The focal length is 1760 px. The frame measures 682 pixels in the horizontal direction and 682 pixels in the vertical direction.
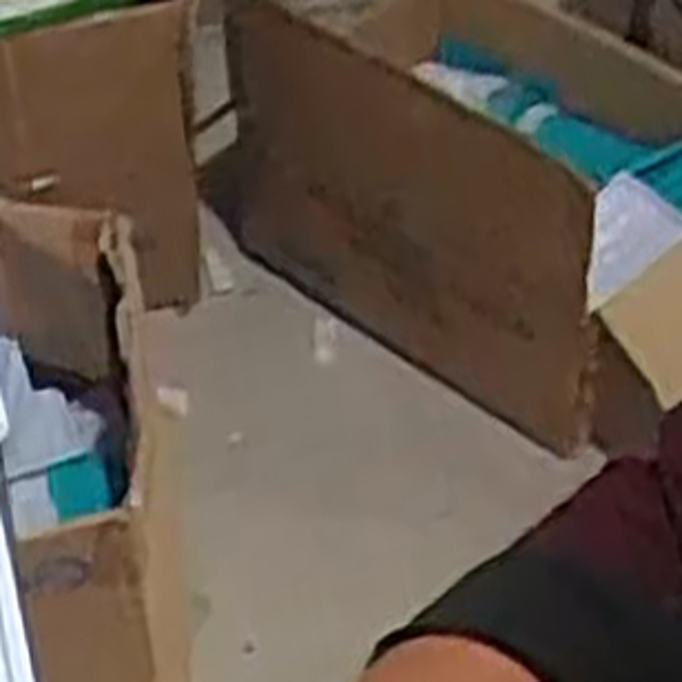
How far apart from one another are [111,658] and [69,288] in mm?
262

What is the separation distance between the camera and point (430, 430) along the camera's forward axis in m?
1.46

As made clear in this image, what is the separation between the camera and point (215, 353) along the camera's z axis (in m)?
1.50

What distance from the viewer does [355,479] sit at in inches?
56.85

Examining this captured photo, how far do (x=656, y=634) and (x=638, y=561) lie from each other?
0.03 m

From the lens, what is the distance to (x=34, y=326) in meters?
1.22

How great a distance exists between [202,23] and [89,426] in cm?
35.1

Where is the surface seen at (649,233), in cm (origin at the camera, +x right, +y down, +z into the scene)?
(23.6, -8.2, 135.3)

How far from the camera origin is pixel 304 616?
1376mm

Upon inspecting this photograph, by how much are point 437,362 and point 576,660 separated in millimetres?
1115

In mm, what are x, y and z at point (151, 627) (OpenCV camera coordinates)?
(-122, 184, 1124)

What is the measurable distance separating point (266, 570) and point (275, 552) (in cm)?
1.7

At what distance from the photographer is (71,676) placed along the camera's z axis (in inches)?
42.59

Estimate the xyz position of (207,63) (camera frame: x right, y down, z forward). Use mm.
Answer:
(-110, -228, 1461)

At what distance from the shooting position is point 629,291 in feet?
4.33

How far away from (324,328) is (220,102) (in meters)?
0.21

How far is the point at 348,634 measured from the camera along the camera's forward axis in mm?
1388

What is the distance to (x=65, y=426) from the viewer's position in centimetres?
129.8
